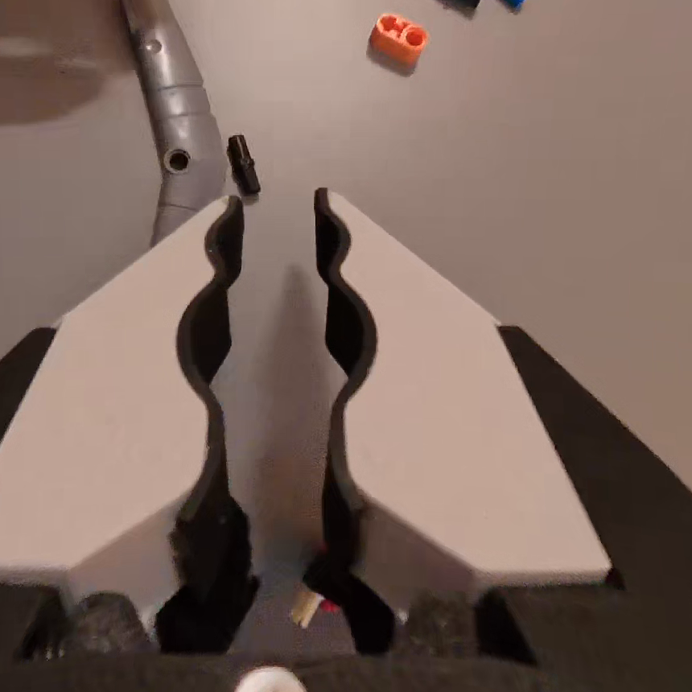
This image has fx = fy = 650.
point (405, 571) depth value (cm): 7
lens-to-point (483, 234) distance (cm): 18
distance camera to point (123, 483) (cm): 7
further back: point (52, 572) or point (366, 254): point (366, 254)
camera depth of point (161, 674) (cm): 5
